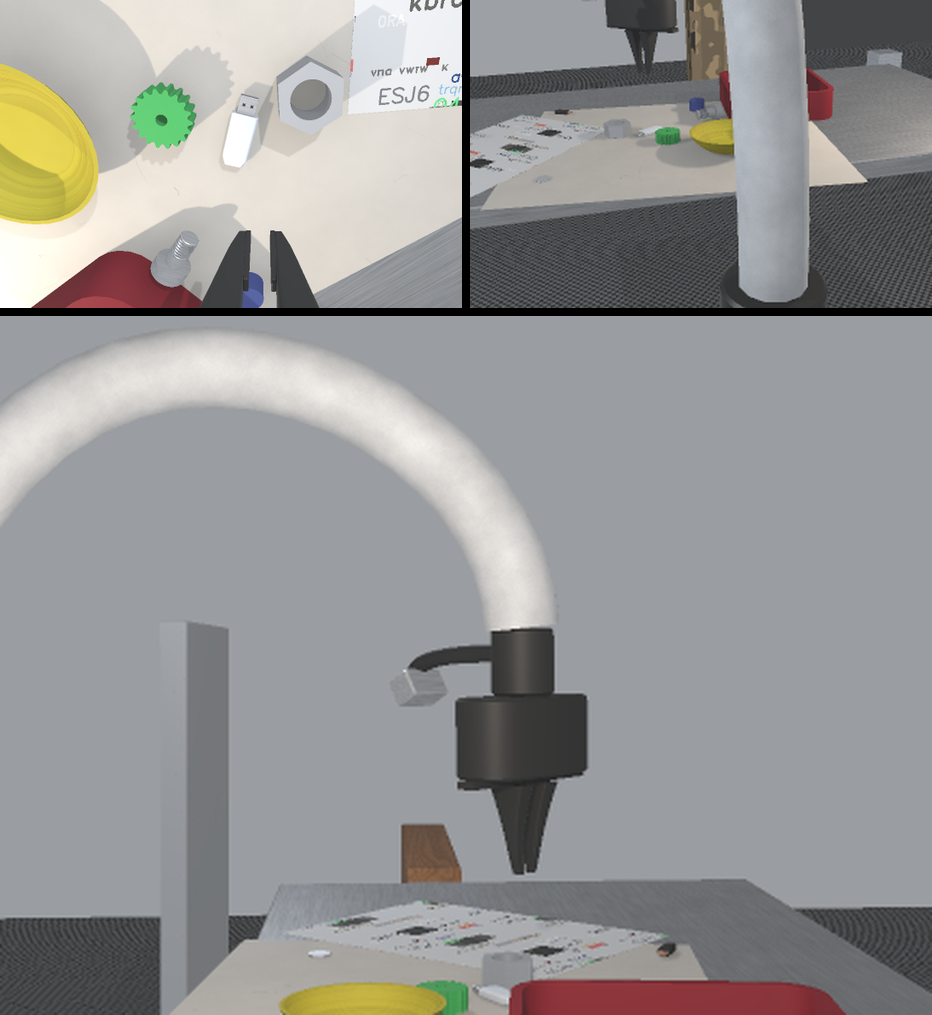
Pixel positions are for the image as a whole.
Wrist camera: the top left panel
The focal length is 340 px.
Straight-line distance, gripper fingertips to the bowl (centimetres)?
about 18.4 centimeters
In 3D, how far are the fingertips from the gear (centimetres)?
about 10.5 centimeters
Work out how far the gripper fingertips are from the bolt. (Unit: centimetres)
about 13.1 centimeters
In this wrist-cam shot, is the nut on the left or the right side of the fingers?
right
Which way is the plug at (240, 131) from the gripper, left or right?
left
